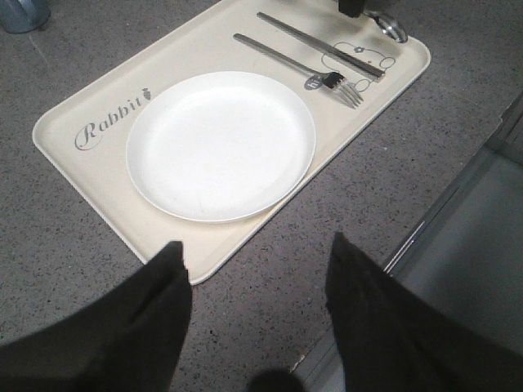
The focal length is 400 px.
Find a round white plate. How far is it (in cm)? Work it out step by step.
Pixel: (222, 144)
Endpoints: (127, 147), (314, 147)
Apparent size = 314 - 127 = 187 px
Real size ≈ 18.1 cm
Depth = focal length · real size / apparent size = 400 · 18.1 / 187 = 38.7 cm
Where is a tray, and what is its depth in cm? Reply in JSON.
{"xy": [80, 135], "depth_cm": 42.7}
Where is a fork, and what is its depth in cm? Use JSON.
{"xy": [335, 81], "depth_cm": 42.9}
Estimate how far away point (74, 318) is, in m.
0.075
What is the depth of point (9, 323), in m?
0.324
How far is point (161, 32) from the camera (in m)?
0.519
